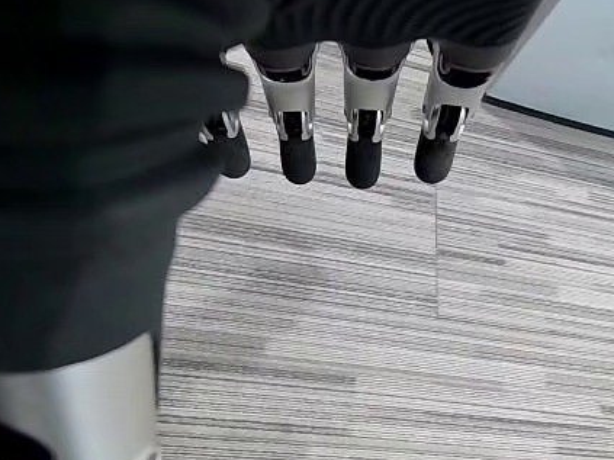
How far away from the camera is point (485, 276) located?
0.723 m

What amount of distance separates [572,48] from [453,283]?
1.457ft

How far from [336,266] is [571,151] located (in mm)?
553

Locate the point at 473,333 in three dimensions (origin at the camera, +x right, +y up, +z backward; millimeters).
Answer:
(255, -158, -676)

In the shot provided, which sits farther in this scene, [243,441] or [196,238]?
[196,238]

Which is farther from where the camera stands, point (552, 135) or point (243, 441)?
point (552, 135)

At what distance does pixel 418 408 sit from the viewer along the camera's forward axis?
610 millimetres

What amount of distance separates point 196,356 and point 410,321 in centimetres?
30.6

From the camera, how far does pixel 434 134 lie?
15.4 centimetres

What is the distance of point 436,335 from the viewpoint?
66.2 cm

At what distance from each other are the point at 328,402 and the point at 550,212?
53.3 cm

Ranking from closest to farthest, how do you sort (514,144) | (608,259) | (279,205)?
(279,205)
(608,259)
(514,144)

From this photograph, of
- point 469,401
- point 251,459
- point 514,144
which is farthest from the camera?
point 514,144

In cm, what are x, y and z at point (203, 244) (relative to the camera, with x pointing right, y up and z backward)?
(-14.8, -2.2, -66.5)

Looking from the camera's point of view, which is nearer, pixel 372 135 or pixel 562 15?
pixel 372 135

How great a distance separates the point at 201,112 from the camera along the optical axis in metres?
0.061

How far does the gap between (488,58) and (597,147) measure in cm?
98.1

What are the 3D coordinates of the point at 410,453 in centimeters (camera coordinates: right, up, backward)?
(13.6, -29.8, -58.1)

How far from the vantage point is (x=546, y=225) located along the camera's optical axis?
0.794m

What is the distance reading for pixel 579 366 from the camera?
2.252ft

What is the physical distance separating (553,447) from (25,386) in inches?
29.52

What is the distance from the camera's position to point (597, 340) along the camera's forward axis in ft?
2.341

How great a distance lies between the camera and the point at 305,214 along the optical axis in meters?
0.714
